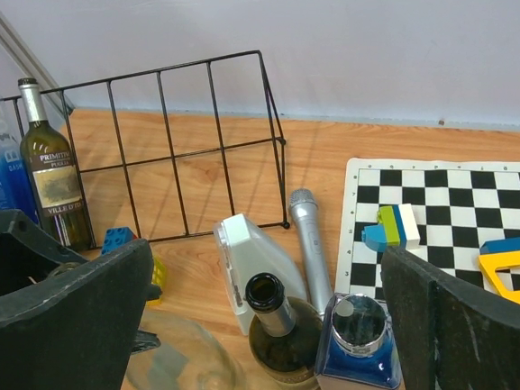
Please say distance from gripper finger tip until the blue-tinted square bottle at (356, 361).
14.7 cm
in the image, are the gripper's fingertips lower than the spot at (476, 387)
no
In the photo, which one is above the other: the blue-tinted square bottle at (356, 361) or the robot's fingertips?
the robot's fingertips
